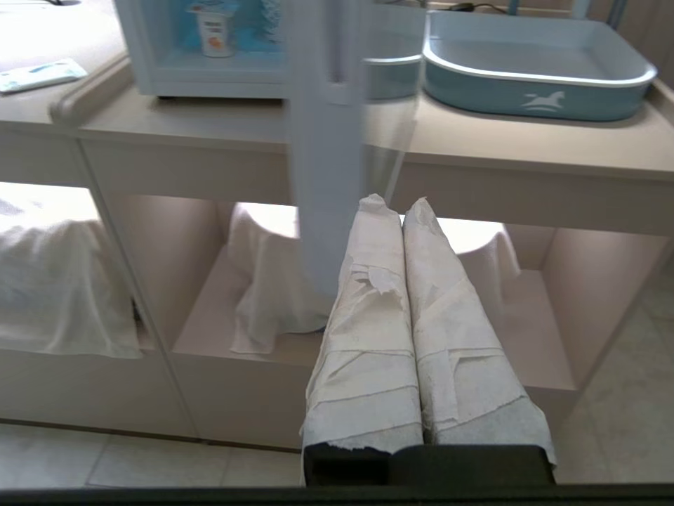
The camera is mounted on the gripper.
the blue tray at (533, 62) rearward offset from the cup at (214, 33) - 19.6 centimetres
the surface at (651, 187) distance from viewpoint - 56.1 centimetres
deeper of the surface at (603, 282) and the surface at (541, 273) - the surface at (541, 273)
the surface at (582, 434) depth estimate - 123.6 centimetres
